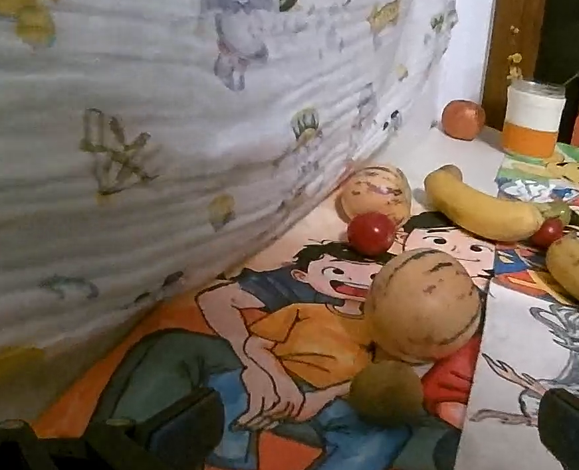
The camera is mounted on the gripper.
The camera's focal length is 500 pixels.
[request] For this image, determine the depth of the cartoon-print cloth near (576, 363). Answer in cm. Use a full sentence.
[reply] The depth of the cartoon-print cloth near (576, 363) is 21.3 centimeters.
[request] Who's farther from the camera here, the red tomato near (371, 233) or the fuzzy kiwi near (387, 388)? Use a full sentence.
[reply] Comparing the fuzzy kiwi near (387, 388) and the red tomato near (371, 233), the more distant object is the red tomato.
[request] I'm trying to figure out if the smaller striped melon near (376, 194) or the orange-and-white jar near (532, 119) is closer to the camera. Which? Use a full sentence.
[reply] Between the smaller striped melon near (376, 194) and the orange-and-white jar near (532, 119), the lens is nearest to the smaller striped melon.
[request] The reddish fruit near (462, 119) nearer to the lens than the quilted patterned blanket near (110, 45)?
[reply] no
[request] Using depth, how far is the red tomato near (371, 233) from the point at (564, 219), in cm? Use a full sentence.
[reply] Measured in 3D, the distance from the red tomato near (371, 233) to the point at (564, 219) is 20.0 centimeters.
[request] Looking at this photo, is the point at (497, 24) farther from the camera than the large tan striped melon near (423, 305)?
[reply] yes
